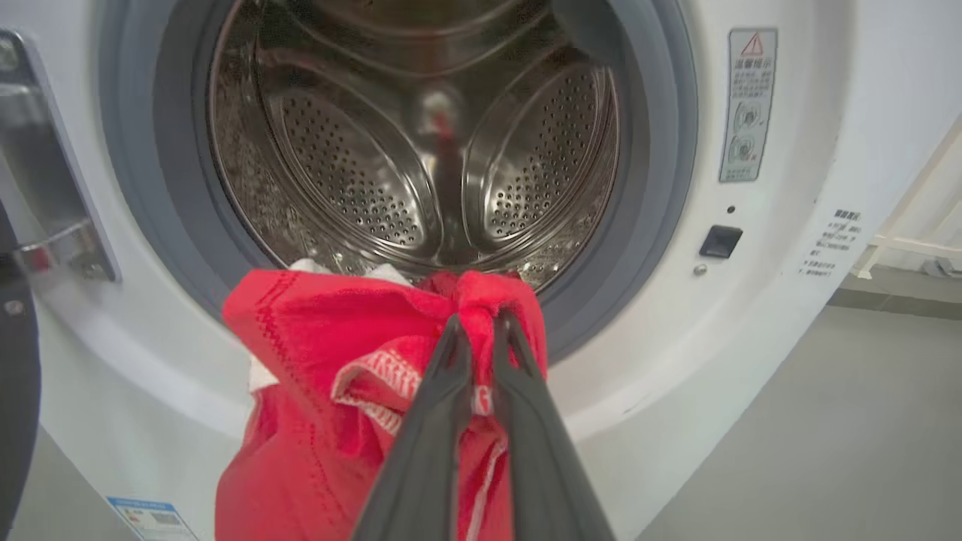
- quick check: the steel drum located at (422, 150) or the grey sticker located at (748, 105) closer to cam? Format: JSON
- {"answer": "grey sticker"}
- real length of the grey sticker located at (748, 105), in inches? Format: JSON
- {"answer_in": 3.2}
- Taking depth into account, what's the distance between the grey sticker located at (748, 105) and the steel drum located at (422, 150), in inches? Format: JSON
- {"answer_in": 17.2}
